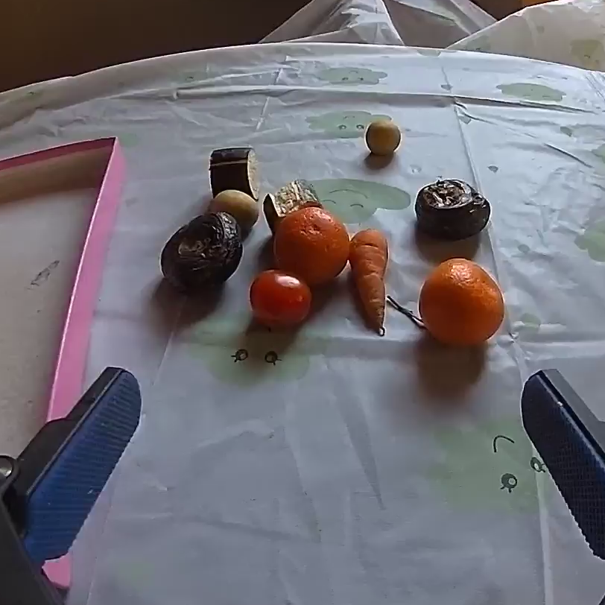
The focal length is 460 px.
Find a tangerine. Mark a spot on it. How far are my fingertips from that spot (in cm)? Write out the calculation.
Where the fingertips would meet: pixel (333, 362), depth ~ 12.9 cm
Tangerine: pixel (460, 296), depth ~ 19.2 cm
Ahead = object depth - fingertip depth = 19.2 - 12.9 = 6.3 cm
Right of the fingertips ~ 5.5 cm
Down from the fingertips ~ -1.1 cm
Total distance = sqrt(ahead**2 + right**2 + down**2) = sqrt(6.3**2 + 5.5**2 + (-1.1)**2) = 8.4 cm
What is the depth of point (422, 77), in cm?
42.8
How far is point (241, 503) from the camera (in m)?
0.153
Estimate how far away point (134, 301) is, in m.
0.235
